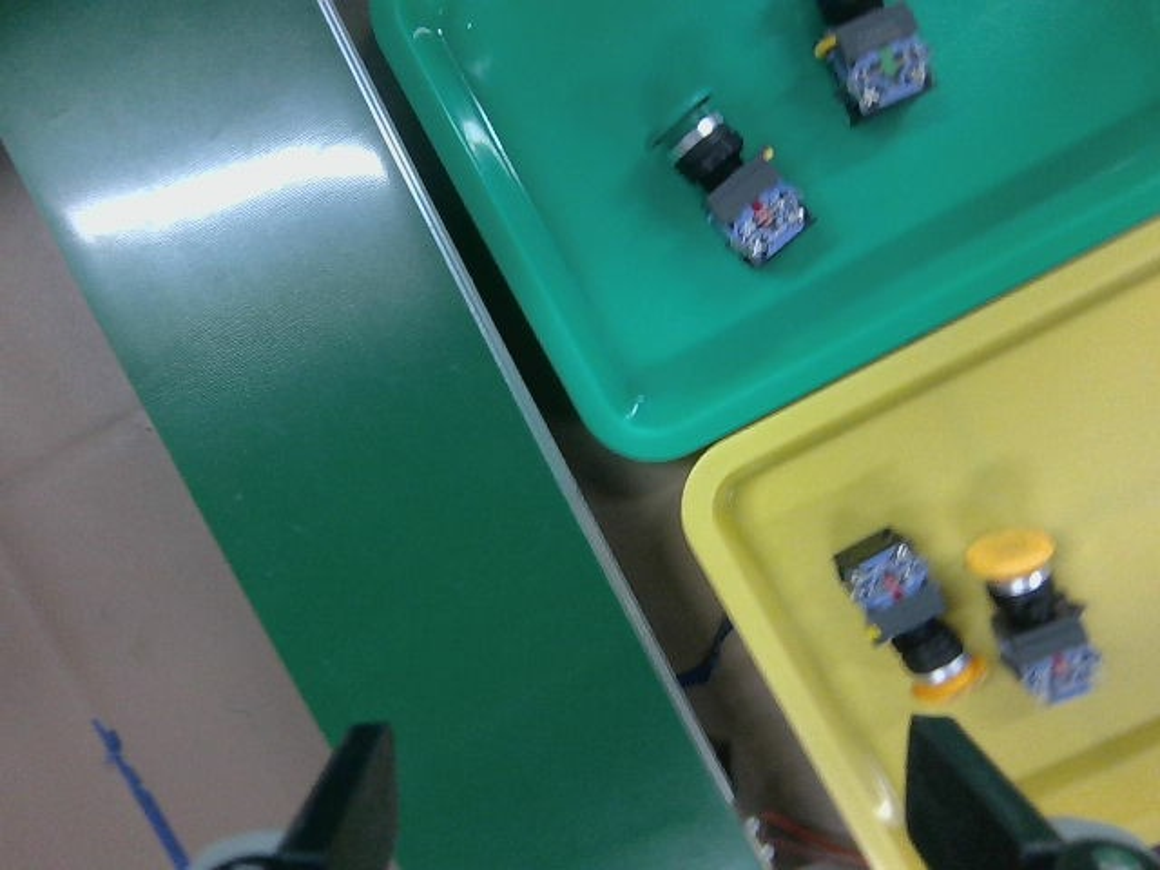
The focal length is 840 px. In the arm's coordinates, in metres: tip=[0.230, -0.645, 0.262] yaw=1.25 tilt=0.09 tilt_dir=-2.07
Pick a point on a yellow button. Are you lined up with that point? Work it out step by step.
Yellow button: at (1005, 553)
Where the gripper would land: (653, 511)
Gap right in the picture: about 0.158 m
Gap up in the picture: about -0.016 m
Picture right, in the arm's axes = (cos(yaw), sin(yaw)) = (cos(1.25), sin(1.25)) = (0.315, 0.949)
Picture up, in the arm's axes = (-sin(yaw), cos(yaw)) = (-0.949, 0.315)
Move = gap right * picture right + gap up * picture up = 0.158 * (0.315, 0.949) + (-0.016) * (-0.949, 0.315) = (0.065, 0.145) m
Target = tip + move = (0.230, -0.645) + (0.065, 0.145) = (0.295, -0.500) m
Distance to move = sqrt(0.065^2 + 0.145^2) = 0.159 m
Lined up (within 0.02 m)? 0.159 >= 0.02, so no
